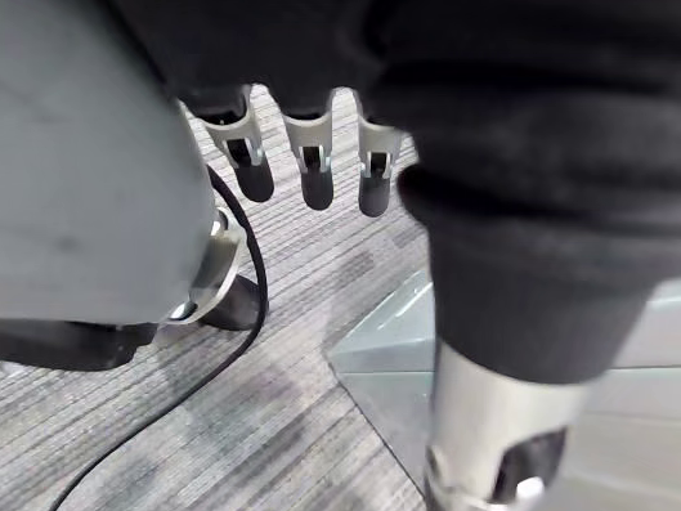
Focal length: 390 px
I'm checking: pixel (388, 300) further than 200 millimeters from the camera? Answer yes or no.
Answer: Yes
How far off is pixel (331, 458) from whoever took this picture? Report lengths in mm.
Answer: 472 millimeters or so.
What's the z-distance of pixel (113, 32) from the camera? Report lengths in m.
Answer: Somewhere near 0.076 meters.
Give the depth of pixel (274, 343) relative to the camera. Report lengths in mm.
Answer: Looks like 493 millimeters.
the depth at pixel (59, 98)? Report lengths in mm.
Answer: Approximately 83 millimeters.
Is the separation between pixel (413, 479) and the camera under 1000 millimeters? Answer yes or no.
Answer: Yes
